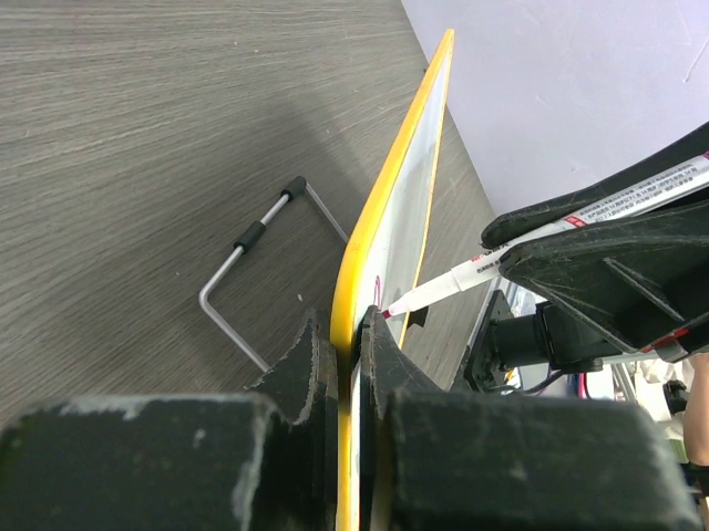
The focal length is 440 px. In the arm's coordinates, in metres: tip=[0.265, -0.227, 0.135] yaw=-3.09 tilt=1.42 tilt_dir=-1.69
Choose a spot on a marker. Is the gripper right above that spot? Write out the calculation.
Marker: at (688, 177)
Going straight down, the gripper lands at: (164, 375)
Gap right in the picture ≈ 0.055 m
Gap up in the picture ≈ 0.041 m
Picture right, in the arm's axes = (cos(yaw), sin(yaw)) = (cos(-3.09), sin(-3.09)) = (-0.999, -0.052)
Picture up, in the arm's axes = (-sin(yaw), cos(yaw)) = (0.052, -0.999)
Move = gap right × picture right + gap up × picture up = 0.055 × (-0.999, -0.052) + 0.041 × (0.052, -0.999) = (-0.053, -0.044) m
New position = tip + move = (0.265, -0.227) + (-0.053, -0.044) = (0.212, -0.271) m
Length of the move = √((-0.053)² + (-0.044)²) = 0.069 m
Lined up (within 0.02 m)? 0.069 ≥ 0.02, so no
